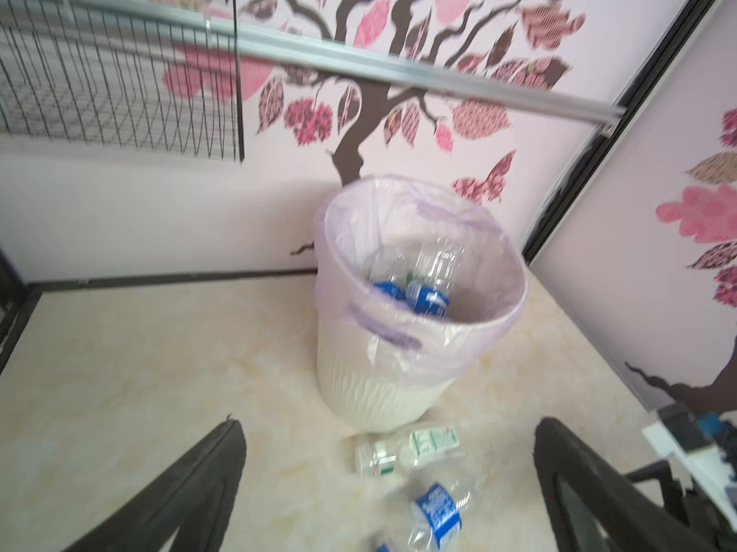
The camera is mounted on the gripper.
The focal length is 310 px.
**Question:** Find the distance between the surface at (730, 142) and the camera.
a: 0.808 m
b: 0.540 m
**Answer:** b

**Question:** How distant is the surface at (599, 63) from the surface at (719, 320)?
a: 1.874 m
b: 1.013 m
c: 0.548 m
**Answer:** c

**Question:** Next: the surface at (613, 30) or the surface at (230, 80), which is closer to the camera?
a: the surface at (613, 30)
b: the surface at (230, 80)
**Answer:** b

**Question:** How far from the camera would you say the surface at (719, 320) is?
a: 0.360 m
b: 0.580 m
**Answer:** b

**Question:** How far does the camera sit from the surface at (91, 290)?
a: 0.898 m
b: 1.402 m
c: 0.575 m
**Answer:** c

